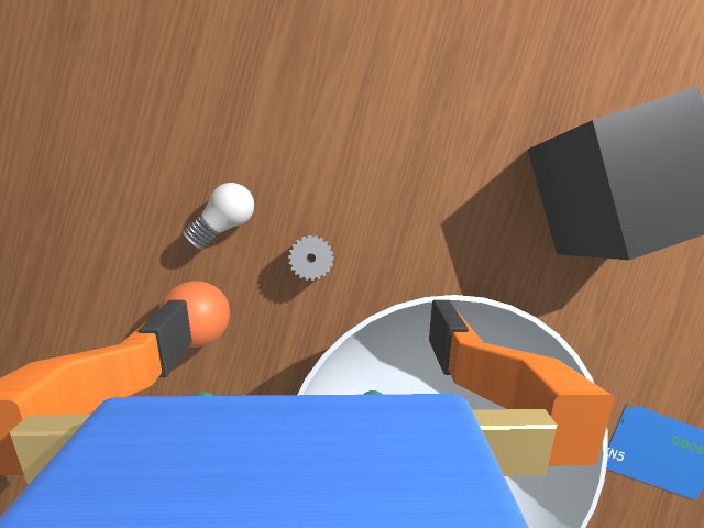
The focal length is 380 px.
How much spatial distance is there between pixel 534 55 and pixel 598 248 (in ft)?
0.47

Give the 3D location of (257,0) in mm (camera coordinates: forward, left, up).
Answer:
(256, 63, 176)

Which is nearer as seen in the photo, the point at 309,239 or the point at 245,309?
the point at 309,239

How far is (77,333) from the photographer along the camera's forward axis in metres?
0.27

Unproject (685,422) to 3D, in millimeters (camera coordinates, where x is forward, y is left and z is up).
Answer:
(295, -258, -123)

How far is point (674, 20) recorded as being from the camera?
27.2cm

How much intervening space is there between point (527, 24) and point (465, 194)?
0.12 metres

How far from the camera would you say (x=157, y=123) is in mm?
258

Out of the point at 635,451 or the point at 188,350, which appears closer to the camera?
the point at 188,350

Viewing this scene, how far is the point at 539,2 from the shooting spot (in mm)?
266

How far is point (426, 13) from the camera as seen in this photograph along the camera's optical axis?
26.2 cm

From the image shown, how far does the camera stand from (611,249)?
8.77 inches

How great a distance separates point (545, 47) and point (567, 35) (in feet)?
0.06

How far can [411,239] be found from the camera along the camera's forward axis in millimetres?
273

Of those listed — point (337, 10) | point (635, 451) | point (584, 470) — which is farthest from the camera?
point (635, 451)

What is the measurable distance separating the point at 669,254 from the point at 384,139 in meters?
0.23

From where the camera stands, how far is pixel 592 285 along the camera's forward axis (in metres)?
0.28
